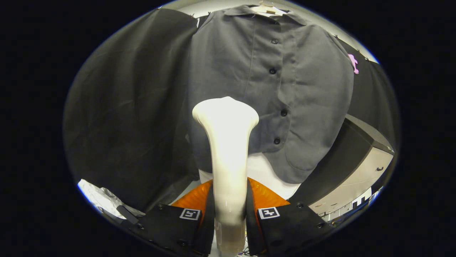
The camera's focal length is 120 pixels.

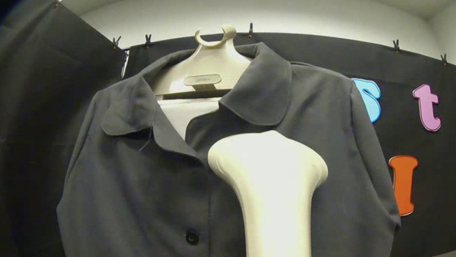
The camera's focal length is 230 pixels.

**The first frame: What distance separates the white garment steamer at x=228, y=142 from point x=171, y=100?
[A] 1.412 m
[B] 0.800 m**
B

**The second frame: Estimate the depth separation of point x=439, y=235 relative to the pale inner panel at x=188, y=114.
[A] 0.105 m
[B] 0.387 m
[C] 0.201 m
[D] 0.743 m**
B

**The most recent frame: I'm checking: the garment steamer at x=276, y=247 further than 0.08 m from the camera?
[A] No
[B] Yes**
B

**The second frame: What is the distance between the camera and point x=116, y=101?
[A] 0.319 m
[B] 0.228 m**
A

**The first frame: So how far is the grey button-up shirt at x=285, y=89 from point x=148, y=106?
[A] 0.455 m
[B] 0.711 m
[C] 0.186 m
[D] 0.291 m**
B

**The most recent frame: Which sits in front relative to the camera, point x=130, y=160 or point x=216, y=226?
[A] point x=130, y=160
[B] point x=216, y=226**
B

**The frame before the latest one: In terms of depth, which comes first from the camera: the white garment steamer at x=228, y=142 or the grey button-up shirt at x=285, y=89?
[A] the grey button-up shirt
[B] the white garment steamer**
B

